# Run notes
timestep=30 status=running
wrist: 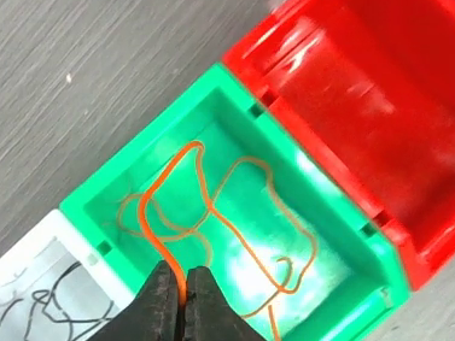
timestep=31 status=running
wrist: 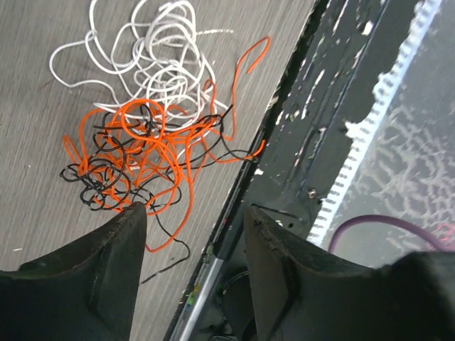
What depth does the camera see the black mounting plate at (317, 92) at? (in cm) 31.7
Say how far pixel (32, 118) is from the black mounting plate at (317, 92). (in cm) 26.0
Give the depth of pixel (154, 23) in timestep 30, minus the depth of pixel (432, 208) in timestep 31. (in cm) -6.8
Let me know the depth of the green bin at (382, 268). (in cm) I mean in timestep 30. 29.0
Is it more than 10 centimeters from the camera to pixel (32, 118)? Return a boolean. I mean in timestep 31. true
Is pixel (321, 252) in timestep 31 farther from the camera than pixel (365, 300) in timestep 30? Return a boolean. false
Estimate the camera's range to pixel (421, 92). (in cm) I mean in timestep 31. 37.1
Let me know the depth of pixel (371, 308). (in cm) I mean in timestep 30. 31.2
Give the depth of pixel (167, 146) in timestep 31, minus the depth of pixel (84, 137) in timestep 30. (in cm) -9.8
